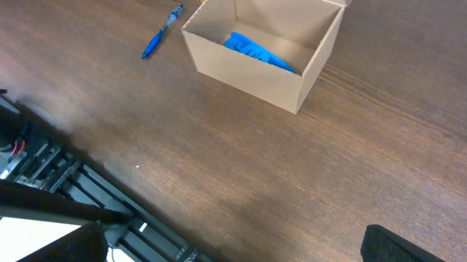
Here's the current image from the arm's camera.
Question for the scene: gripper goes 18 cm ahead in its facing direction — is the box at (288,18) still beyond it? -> Yes.
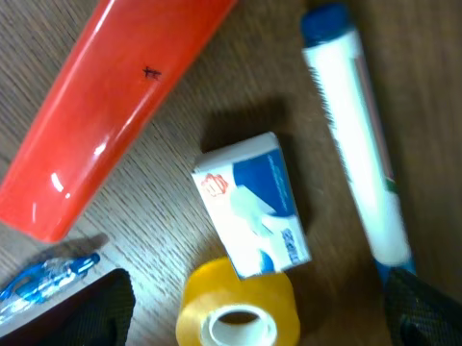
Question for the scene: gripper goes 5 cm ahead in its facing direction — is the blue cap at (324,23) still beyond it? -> No.
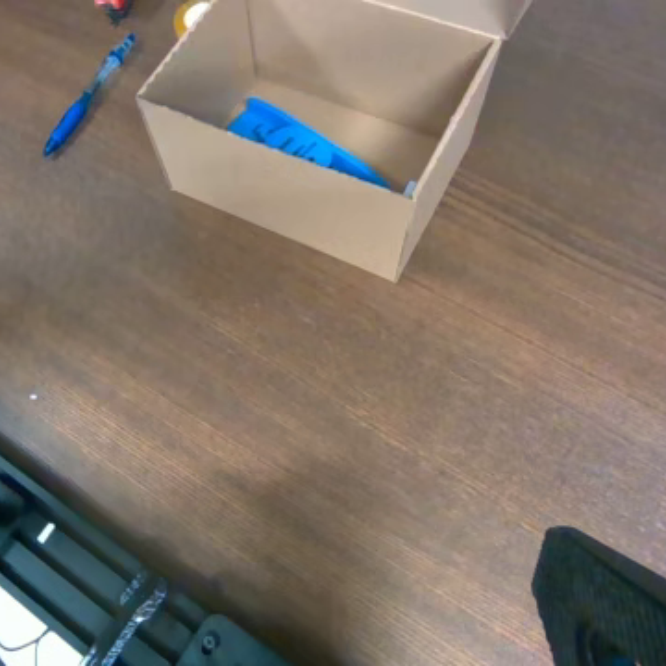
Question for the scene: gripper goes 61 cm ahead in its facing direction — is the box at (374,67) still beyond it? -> No.
